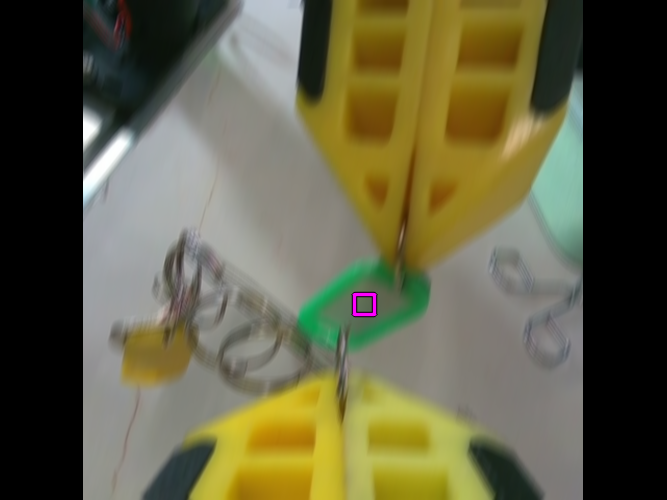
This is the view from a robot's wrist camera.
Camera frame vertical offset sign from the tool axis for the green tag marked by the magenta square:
up
